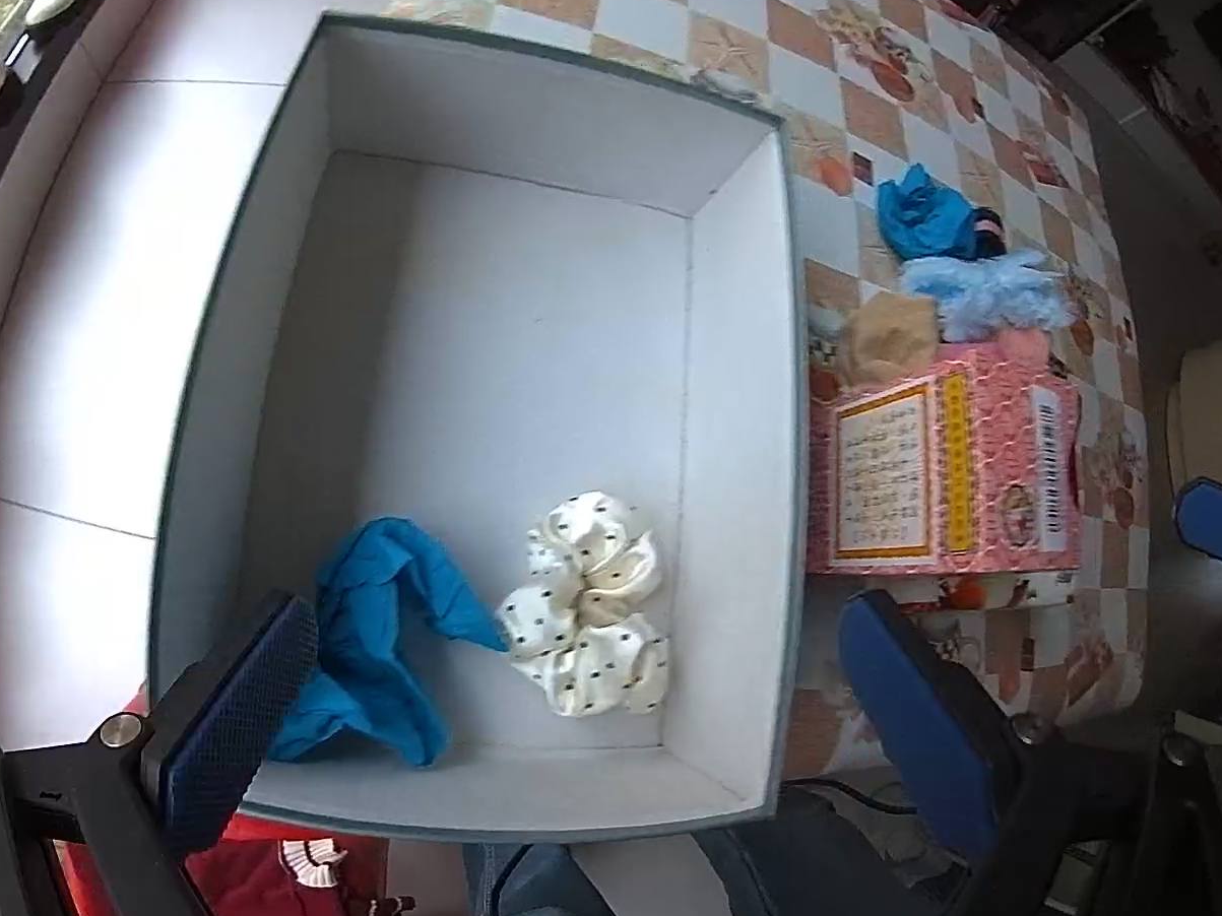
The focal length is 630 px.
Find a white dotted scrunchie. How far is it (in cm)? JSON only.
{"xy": [578, 639], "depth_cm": 23.7}
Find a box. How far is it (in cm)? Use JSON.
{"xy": [945, 469], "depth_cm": 19.0}
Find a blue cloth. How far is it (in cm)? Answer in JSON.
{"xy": [922, 212], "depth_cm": 35.3}
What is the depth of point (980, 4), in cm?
95.3
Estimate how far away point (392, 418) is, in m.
0.26
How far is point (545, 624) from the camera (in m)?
0.23
